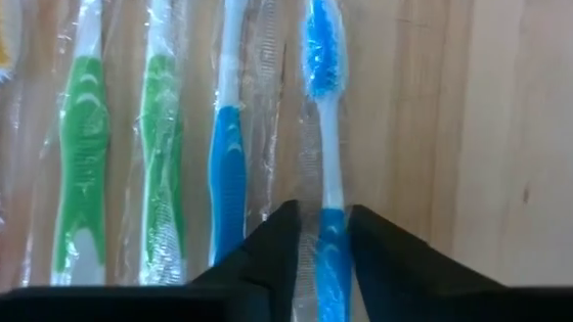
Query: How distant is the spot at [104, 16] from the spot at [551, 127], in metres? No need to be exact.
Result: 0.14 m
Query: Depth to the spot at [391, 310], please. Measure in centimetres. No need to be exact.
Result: 7 cm
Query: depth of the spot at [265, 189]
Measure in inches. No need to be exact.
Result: 4 in
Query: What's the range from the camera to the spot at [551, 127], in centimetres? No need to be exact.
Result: 10 cm
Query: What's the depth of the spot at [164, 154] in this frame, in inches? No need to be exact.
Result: 4 in
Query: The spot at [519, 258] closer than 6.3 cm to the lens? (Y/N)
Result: N
